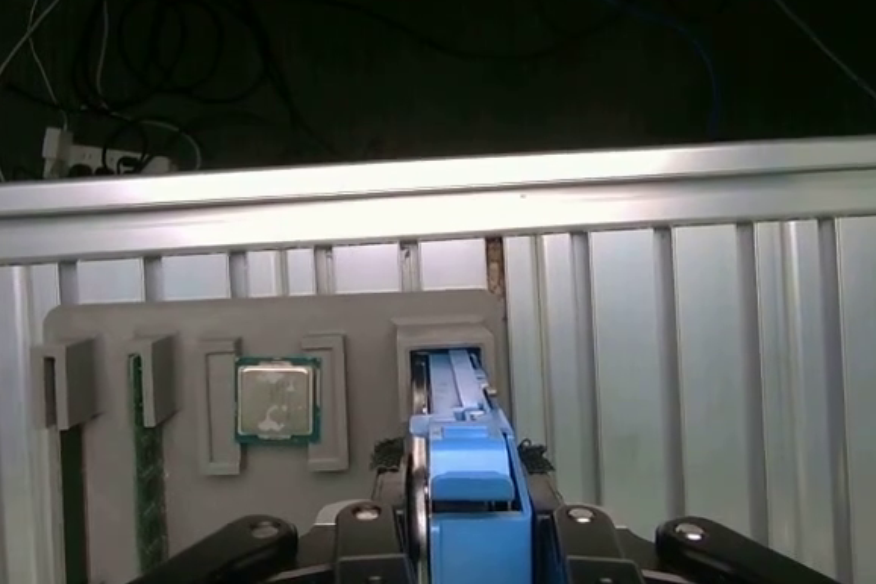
Q: Give me the width of the small square chip, please. Reply in plain English.
A: In reality, the small square chip is 3.5 cm wide.
